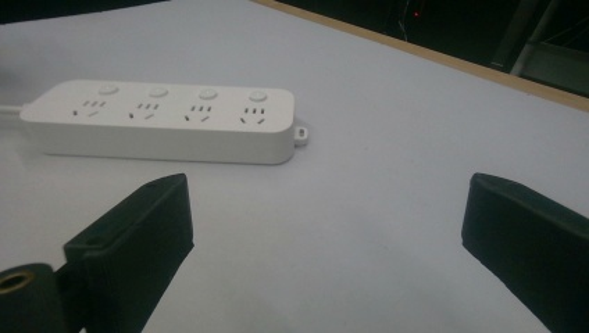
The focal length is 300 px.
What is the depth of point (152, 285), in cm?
6.9
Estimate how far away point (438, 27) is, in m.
1.30
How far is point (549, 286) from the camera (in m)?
0.07
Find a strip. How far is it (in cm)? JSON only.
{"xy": [167, 121], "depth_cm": 22.2}
